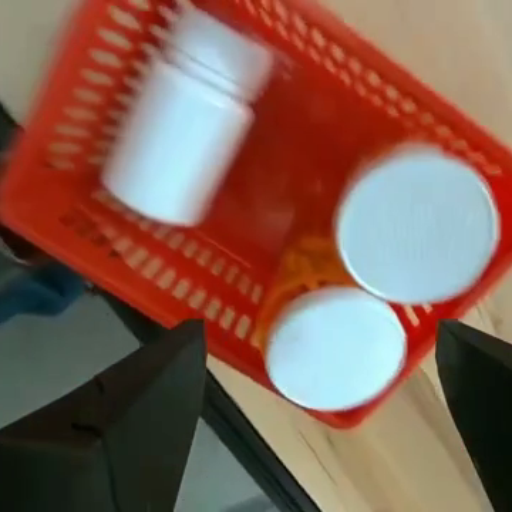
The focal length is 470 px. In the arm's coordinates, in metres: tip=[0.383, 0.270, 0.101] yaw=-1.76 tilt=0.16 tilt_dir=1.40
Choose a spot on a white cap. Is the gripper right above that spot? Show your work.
White cap: pixel (337, 334)
Going straight down, the gripper lands at: (337, 276)
Error right in the picture ~ 0.000 m
Error up in the picture ~ -0.018 m
Picture right, in the arm's axes = (cos(yaw), sin(yaw)) = (cos(-1.76), sin(-1.76)) = (-0.188, -0.982)
Picture up, in the arm's axes = (-sin(yaw), cos(yaw)) = (0.982, -0.188)
Move = error right * picture right + error up * picture up = 0.000 * (-0.188, -0.982) + (-0.018) * (0.982, -0.188) = (-0.018, 0.003) m
Goal = tip + move = (0.383, 0.270) + (-0.018, 0.003) = (0.365, 0.273) m
Length of the move = sqrt((-0.018)**2 + 0.003**2) = 0.018 m
Lined up (within 0.02 m)? 0.018 < 0.02, so yes
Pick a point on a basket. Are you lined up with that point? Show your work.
Basket: pixel (185, 263)
Going straight down, the gripper lands at: (337, 276)
Error right in the picture ~ -0.063 m
Error up in the picture ~ -0.015 m (as if seen from straight overhead; perspective puts the point's pixel above the landing spot)
Picture right, in the arm's axes = (cos(yaw), sin(yaw)) = (cos(-1.76), sin(-1.76)) = (-0.188, -0.982)
Picture up, in the arm's axes = (-sin(yaw), cos(yaw)) = (0.982, -0.188)
Move = error right * picture right + error up * picture up = -0.063 * (-0.188, -0.982) + (-0.015) * (0.982, -0.188) = (-0.003, 0.065) m
Goal = tip + move = (0.383, 0.270) + (-0.003, 0.065) = (0.380, 0.335) m
Length of the move = sqrt((-0.003)**2 + 0.065**2) = 0.065 m
Lined up (within 0.02 m)? 0.065 >= 0.02, so no
